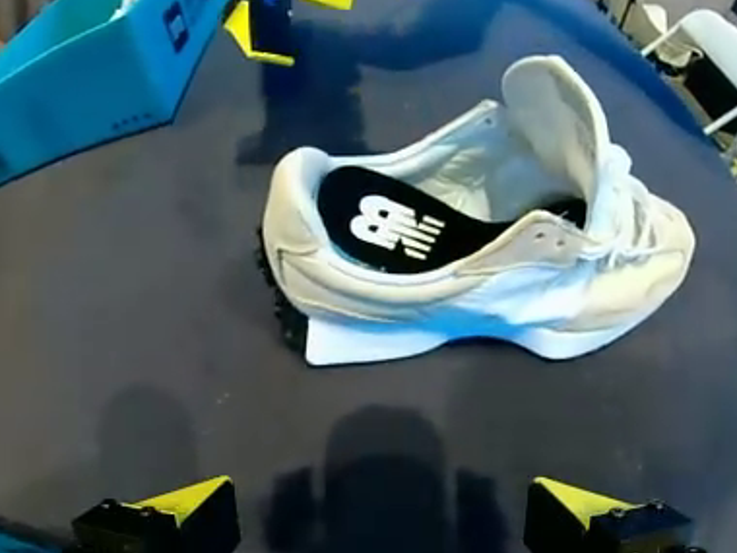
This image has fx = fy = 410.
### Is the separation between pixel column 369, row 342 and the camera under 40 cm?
yep

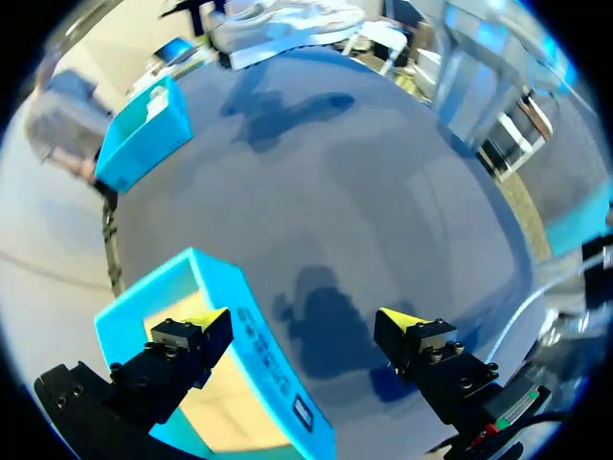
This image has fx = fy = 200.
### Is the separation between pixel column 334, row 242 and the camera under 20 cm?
nope

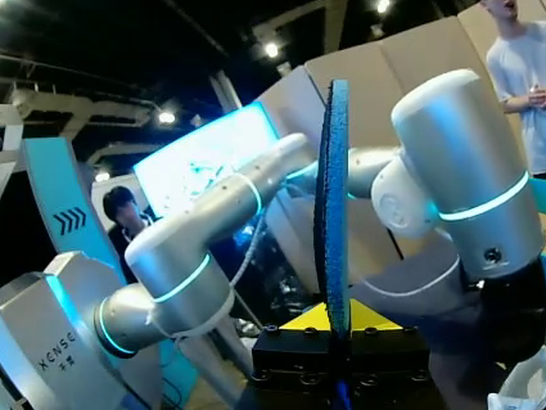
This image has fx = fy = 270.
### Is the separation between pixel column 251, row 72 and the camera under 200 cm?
nope

